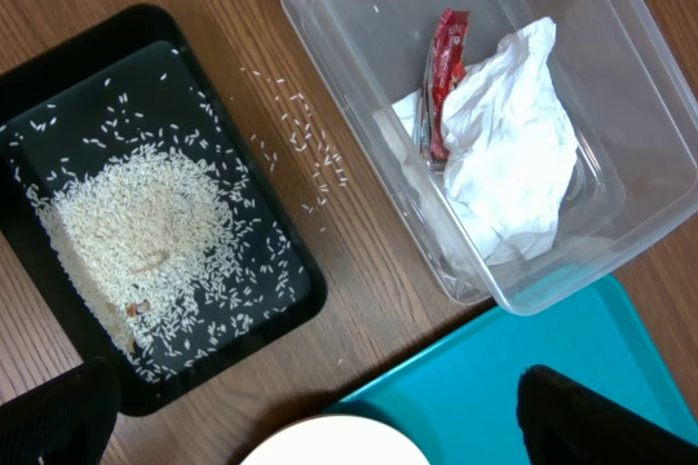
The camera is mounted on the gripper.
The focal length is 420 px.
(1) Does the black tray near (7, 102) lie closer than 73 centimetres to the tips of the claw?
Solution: Yep.
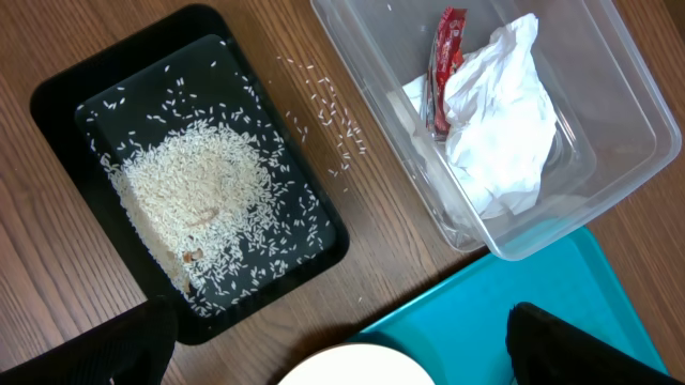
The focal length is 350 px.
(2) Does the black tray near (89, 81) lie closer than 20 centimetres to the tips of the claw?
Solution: Nope.
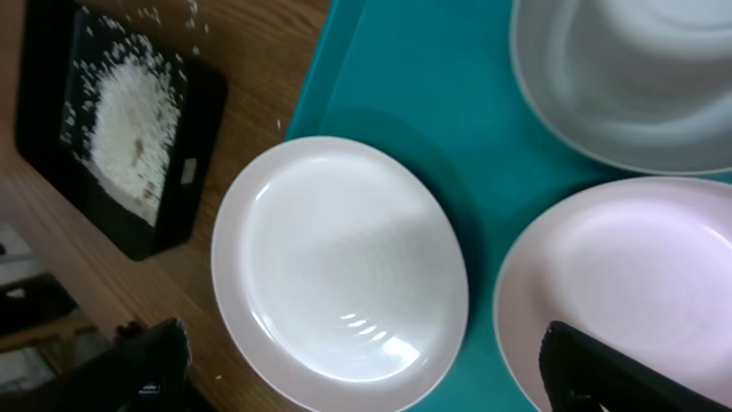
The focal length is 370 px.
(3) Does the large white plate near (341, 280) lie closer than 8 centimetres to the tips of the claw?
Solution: Nope.
